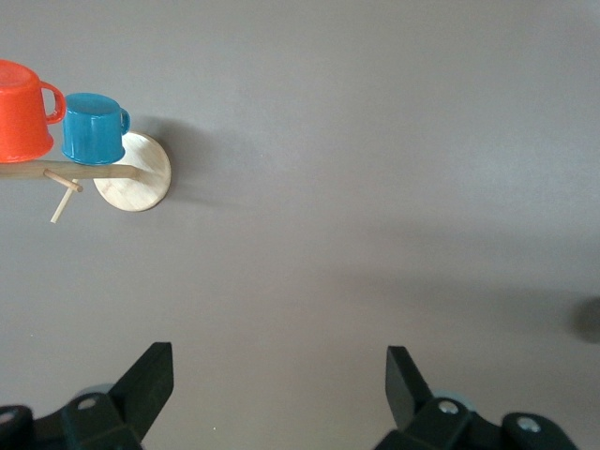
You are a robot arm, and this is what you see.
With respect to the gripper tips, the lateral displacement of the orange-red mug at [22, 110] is 24.0 cm left.
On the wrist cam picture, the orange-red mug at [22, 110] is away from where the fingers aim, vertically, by 15.4 cm up.
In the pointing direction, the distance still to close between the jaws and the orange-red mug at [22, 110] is 17.0 cm.
